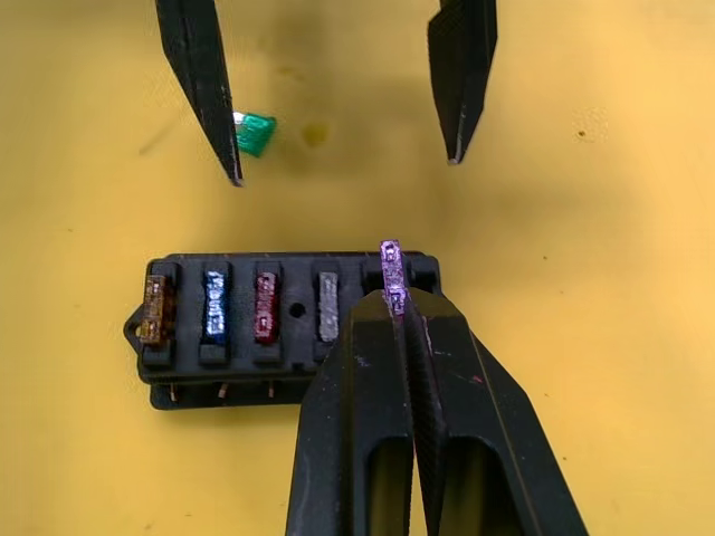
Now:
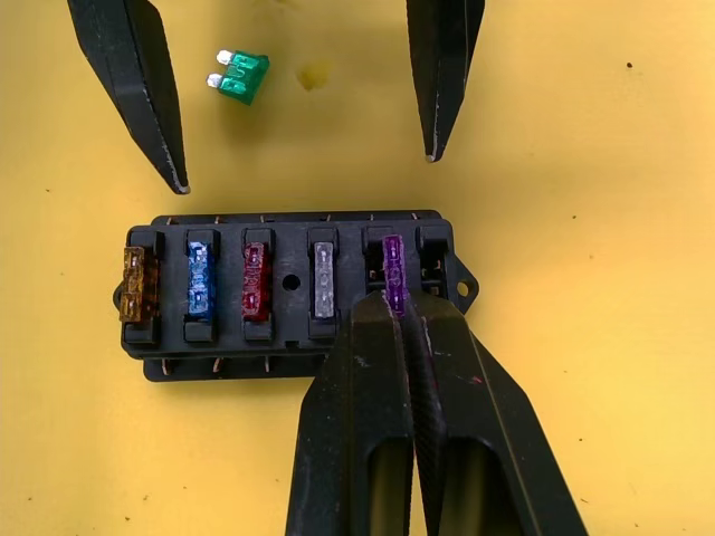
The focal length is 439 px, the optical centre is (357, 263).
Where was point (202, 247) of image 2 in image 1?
[219, 276]
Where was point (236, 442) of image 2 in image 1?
[238, 469]
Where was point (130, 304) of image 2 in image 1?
[150, 326]
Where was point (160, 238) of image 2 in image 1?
[178, 269]
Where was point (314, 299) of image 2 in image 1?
[319, 323]
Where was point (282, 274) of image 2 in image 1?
[288, 302]
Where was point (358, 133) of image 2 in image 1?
[352, 185]
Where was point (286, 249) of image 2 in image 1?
[292, 280]
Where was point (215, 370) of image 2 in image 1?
[221, 395]
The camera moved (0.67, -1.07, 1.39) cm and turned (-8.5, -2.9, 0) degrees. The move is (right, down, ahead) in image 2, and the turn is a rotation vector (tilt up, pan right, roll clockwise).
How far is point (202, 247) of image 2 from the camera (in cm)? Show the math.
Same point in image 1: (219, 276)
Lens distortion: small
Without the rotation = (219, 276) rotated by (8.5, 2.9, 0) degrees = (242, 211)
Parallax in x = 242 − 202 = 40 px
Pixels from centre = 242 − 357 = -115 px
Depth = (focal length × move right − pixels from centre × move ahead) / parallax = (439 × 0.67 − (-115) × 1.39) / 40 = (294.13 − (-159.85)) / 40 = 453.98 / 40 = 11.3 cm
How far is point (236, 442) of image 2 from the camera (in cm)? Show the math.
Same point in image 1: (238, 469)
Lens distortion: small
Without the rotation = (238, 469) rotated by (8.5, 2.9, 0) degrees = (267, 392)
Parallax in y = 392 − 442 = -50 px
Pixels from centre = 392 − 263 = 129 px
Depth = (focal length × move down − pixels from centre × move ahead) / parallax = (439 × (-1.07) − 129 × 1.39) / (-50) = (-469.73 − 179.31) / (-50) = -649.04 / (-50) = 13.0 cm
